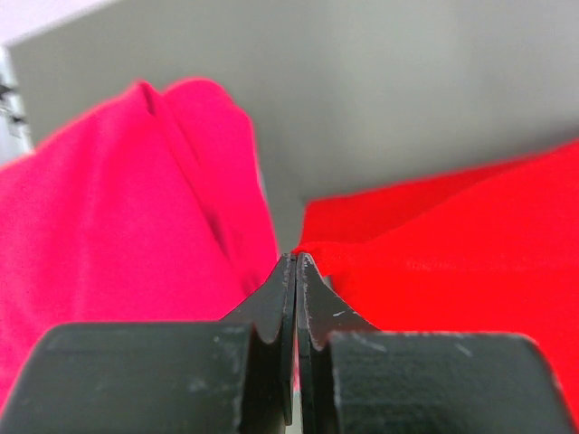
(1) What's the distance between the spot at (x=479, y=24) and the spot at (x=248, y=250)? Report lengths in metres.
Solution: 0.23 m.
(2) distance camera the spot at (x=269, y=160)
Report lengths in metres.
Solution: 0.28 m.
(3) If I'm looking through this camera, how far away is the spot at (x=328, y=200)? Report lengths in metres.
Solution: 0.26 m.
